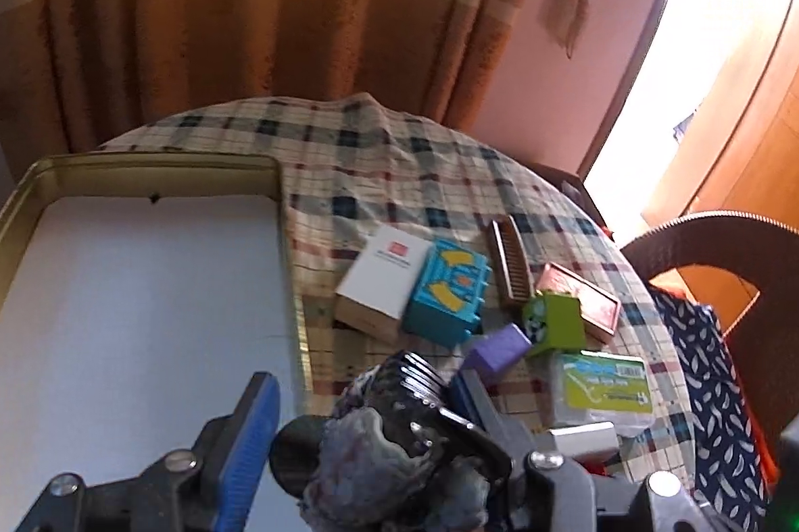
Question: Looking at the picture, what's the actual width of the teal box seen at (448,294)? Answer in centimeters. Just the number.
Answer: 4.2

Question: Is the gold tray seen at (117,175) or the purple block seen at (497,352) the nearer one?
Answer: purple block

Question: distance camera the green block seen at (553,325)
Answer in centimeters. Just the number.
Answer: 24.3

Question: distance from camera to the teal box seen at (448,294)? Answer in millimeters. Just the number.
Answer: 248

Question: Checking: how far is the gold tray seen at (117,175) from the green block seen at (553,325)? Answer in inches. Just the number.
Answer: 12.7

